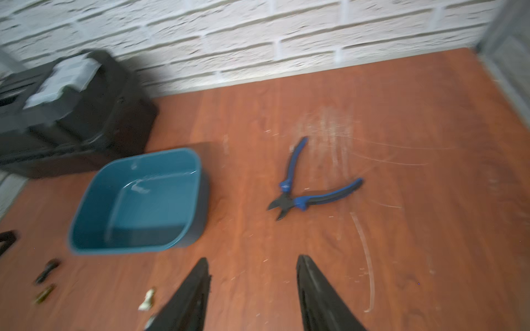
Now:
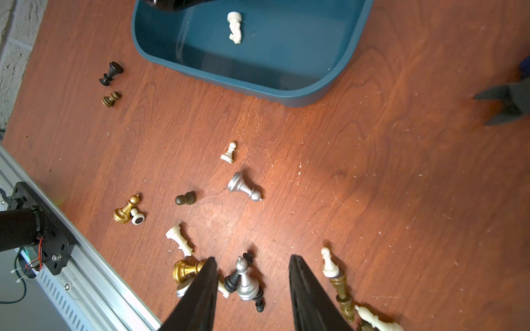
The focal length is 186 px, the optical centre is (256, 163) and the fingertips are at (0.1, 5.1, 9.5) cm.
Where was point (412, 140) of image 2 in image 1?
[255, 241]
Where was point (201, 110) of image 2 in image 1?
[125, 274]
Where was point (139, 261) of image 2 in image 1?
out of view
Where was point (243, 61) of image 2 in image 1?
[159, 227]
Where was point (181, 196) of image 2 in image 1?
out of view
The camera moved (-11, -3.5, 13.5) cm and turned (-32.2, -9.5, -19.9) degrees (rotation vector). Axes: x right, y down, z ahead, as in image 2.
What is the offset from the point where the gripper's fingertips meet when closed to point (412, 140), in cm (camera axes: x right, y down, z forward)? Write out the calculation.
In image 1: (255, 241)
Lens distortion: small
Corrected for the turn = (255, 241) rotated by (32.2, 9.5, 19.9) degrees = (278, 135)
Shift in x = 278 - 412 = -134 px
Pixels from centre = 278 - 256 = 22 px
Depth = (focal length · move right - pixels from centre · move ahead) / shift = (186 · (-11) - 22 · 13.5) / (-134) = (-2046 - 297) / (-134) = -2343 / (-134) = 17.5 cm
Right of the camera ≈ 14.7 cm
Down from the camera ≈ -2.0 cm
From the fingertips = (right, down, depth) - fingertips = (14.7, -2.0, 17.5) - (0.1, 5.1, 9.5) = (14.6, -7.1, 8.0) cm
Between the fingers? no
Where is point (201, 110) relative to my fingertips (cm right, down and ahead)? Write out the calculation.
In image 1: (125, 274)
Lens distortion: small
Corrected for the turn = (125, 274) rotated by (32.2, 9.5, 19.9) degrees = (168, 120)
Shift in x = 168 - 201 = -33 px
Pixels from centre = 168 - 256 = -88 px
Depth = (focal length · move right - pixels from centre · move ahead) / shift = (186 · (-11) - (-88) · 13.5) / (-33) = (-2046 - (-1188)) / (-33) = -858 / (-33) = 26.0 cm
Right of the camera ≈ -7.7 cm
Down from the camera ≈ -6.9 cm
From the fingertips = (right, down, depth) - fingertips = (-7.7, -6.9, 26.0) - (0.1, 5.1, 9.5) = (-7.8, -12.0, 16.5) cm
Between the fingers? no
